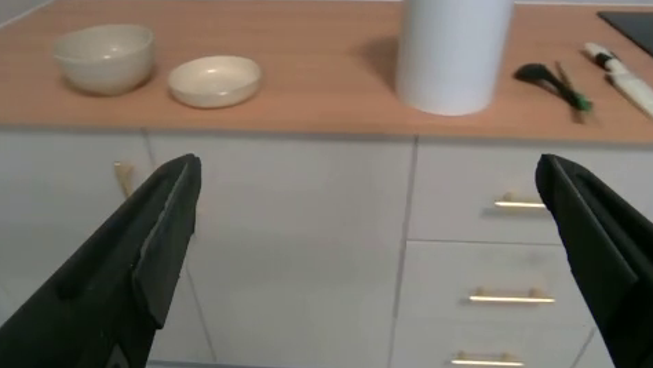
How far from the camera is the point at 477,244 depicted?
0.71 metres

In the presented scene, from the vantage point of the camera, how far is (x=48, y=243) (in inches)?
31.74

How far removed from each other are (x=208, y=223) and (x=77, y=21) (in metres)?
0.54

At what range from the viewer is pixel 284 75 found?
690 mm

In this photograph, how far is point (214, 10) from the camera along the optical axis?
976 mm

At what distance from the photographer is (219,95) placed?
1.920 feet

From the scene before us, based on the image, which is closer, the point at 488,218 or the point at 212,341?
the point at 488,218

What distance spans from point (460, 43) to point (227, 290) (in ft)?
1.95

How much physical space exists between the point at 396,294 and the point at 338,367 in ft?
0.96

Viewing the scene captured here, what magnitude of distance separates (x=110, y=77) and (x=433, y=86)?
1.382 ft

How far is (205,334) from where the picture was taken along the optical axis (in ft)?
3.16

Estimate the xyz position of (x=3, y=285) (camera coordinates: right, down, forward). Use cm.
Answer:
(-63.3, 20.0, 90.2)

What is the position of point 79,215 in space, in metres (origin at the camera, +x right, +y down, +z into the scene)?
(-0.404, 0.052, 0.749)

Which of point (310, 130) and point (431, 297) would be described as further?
point (431, 297)

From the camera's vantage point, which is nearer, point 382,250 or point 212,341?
point 382,250

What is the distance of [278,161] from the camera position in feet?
2.09

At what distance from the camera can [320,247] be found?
0.74 m

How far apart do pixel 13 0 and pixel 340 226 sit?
2.605 ft

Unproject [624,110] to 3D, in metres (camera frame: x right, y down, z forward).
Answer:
(0.402, -0.098, 0.596)

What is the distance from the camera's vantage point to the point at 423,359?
0.94 metres

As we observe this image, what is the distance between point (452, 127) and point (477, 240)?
229 millimetres
